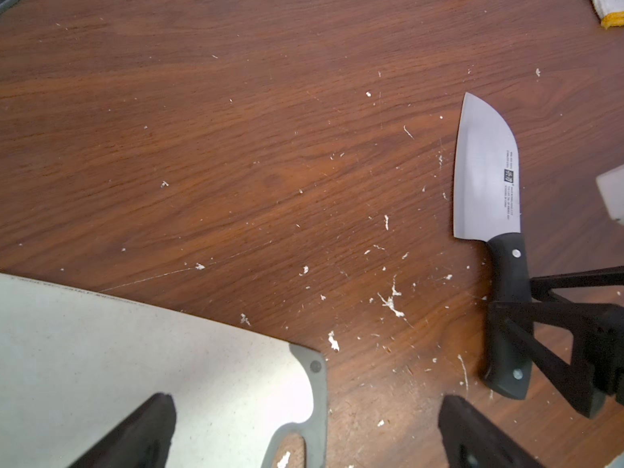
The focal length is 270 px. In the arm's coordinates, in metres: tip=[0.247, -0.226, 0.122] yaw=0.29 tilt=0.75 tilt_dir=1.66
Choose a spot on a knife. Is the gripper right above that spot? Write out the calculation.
Knife: pixel (486, 179)
Spot straight below the gripper: (279, 357)
Offset right in the picture ≈ 0.197 m
Offset up in the picture ≈ 0.148 m
Picture right, in the arm's axes = (cos(yaw), sin(yaw)) = (cos(0.29), sin(0.29)) = (0.958, 0.286)
Picture up, in the arm's axes = (-sin(yaw), cos(yaw)) = (-0.286, 0.958)
Move = offset right · picture right + offset up · picture up = 0.197 · (0.958, 0.286) + 0.148 · (-0.286, 0.958) = (0.146, 0.198) m
New position = tip + move = (0.247, -0.226) + (0.146, 0.198) = (0.393, -0.028) m
Distance to move = √(0.146² + 0.198²) = 0.246 m
Lined up (within 0.02 m)? 0.246 ≥ 0.02, so no
